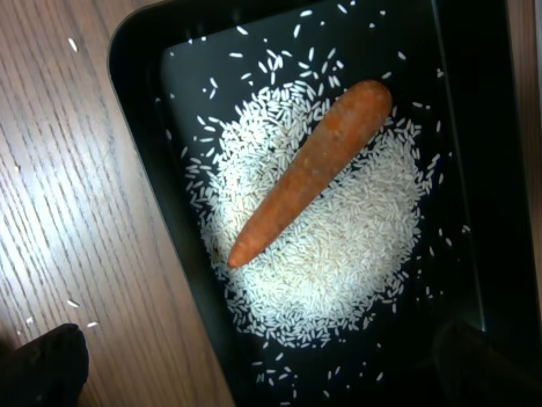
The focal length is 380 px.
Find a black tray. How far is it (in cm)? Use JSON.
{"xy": [481, 270], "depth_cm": 25.1}
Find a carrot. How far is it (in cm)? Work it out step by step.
Position in the image: (354, 117)
Edge pixels: (228, 263), (383, 86)
Apparent span = sqrt((383 - 228)**2 + (263 - 86)**2) = 235 px
Actual span ~ 12.9 cm
Distance from the camera = focal length * actual span / apparent span = 380 * 12.9 / 235 = 20.9 cm
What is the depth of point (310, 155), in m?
0.201
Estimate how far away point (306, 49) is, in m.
0.208
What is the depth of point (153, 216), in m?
0.225
